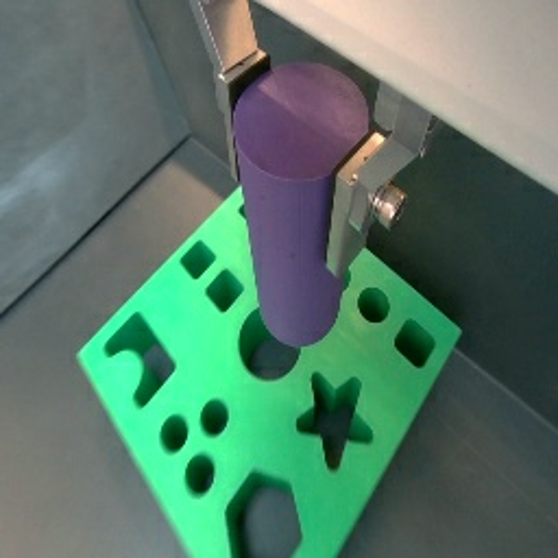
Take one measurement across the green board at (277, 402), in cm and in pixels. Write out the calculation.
Physical span: about 24.3 cm
Edges: (118, 312), (387, 464)
Apparent span = sqrt((387 - 118)^2 + (464 - 312)^2) = 309 px
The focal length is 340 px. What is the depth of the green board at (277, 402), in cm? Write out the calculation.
Depth = focal length * physical span / apparent span = 340 * 24.3 / 309 = 26.7 cm
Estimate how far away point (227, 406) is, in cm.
26.4
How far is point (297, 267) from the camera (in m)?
0.142
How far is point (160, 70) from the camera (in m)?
0.459
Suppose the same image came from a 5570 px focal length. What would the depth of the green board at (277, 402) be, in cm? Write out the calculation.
Depth = focal length * physical span / apparent span = 5570 * 24.3 / 309 = 438.0 cm
